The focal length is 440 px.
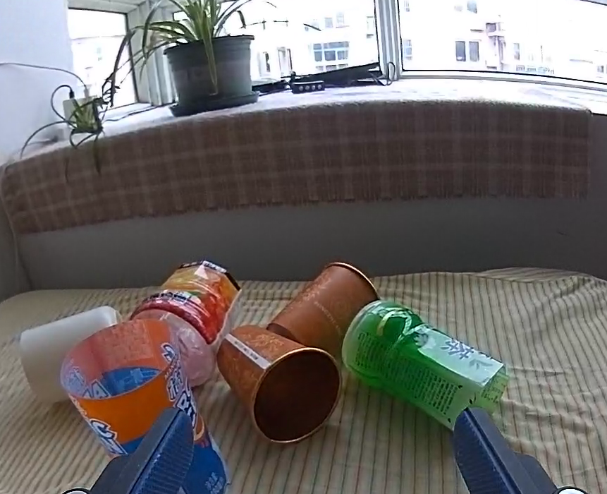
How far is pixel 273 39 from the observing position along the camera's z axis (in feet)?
4.139

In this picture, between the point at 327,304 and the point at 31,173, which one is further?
the point at 31,173

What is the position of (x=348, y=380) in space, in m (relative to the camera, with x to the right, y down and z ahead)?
(0.037, 0.110, 0.347)

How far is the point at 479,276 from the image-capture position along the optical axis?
1.510 ft

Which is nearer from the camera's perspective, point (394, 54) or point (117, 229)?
point (117, 229)

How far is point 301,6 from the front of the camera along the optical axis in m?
1.203

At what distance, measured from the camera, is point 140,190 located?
24.20 inches

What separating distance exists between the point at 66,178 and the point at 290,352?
1.775 ft

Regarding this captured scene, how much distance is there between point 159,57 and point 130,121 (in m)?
0.602

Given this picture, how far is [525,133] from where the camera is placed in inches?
19.91

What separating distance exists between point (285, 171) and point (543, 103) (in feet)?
1.183

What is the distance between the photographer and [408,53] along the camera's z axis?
1.216 m

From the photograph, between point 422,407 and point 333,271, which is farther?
point 333,271

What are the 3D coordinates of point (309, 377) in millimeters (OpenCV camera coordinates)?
(4, 97, 314)

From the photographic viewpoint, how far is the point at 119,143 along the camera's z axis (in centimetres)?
59.1

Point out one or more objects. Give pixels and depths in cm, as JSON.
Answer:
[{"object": "green bottle", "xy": [424, 369], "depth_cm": 27.6}]

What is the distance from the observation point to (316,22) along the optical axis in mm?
1222

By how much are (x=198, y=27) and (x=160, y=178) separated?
0.257 m
